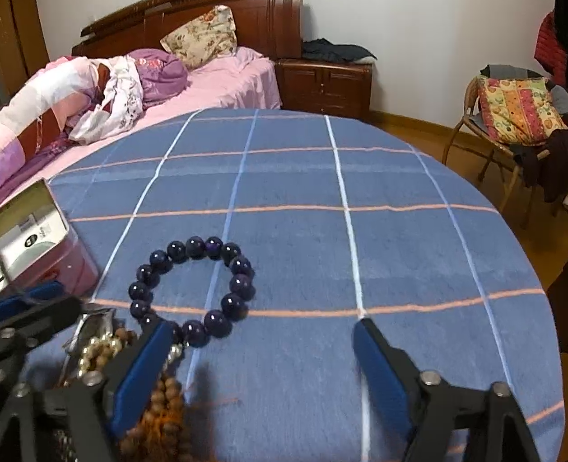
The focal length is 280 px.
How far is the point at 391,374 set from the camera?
0.075 metres

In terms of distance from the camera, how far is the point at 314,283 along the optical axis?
0.558 ft

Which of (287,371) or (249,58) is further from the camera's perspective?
(249,58)

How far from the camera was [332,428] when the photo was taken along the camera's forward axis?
10.8cm

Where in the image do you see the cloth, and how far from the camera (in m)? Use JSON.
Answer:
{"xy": [312, 193], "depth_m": 0.232}

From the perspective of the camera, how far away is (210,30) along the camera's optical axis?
124.9 centimetres

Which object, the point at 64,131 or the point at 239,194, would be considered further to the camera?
the point at 64,131

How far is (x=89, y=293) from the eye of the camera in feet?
0.543

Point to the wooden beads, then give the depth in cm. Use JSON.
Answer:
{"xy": [161, 433], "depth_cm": 9.4}

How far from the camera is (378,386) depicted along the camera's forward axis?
82 mm

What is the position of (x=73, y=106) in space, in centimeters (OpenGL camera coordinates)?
(-71.6, 45.5, -68.9)

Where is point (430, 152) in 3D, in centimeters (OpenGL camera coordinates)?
(93.2, 50.3, -152.3)

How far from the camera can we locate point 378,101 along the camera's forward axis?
1.702 m

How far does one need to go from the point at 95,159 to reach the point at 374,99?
1.850 m

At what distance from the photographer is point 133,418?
6.0 centimetres

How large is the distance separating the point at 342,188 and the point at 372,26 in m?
1.768

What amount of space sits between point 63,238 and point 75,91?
3.024 ft

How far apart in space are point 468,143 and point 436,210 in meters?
1.970

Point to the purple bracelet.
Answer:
[196,284]

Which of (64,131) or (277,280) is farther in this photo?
(64,131)
